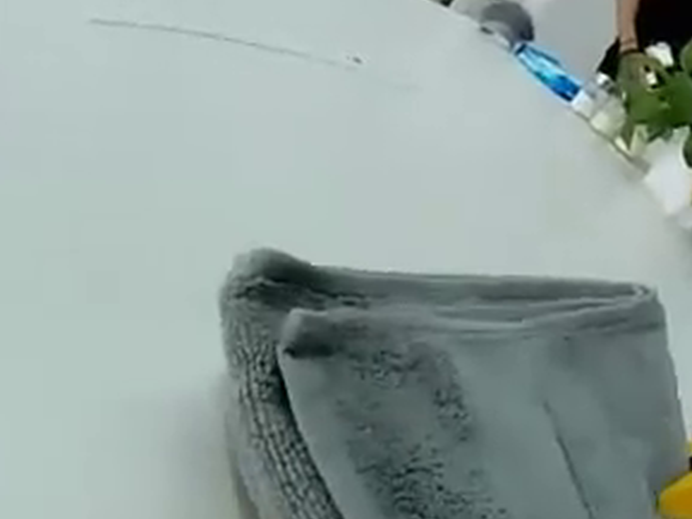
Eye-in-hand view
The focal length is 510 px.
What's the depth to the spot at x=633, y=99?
Approx. 64.2 cm
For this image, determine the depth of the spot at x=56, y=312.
Approx. 14.9 cm
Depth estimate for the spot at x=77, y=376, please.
Approx. 13.6 cm
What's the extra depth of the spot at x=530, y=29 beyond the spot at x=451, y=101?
Approx. 47.1 cm
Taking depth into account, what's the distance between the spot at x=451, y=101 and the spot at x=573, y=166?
Approx. 16.3 cm
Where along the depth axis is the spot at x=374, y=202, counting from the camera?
Approx. 27.2 cm
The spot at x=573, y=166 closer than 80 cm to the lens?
Yes
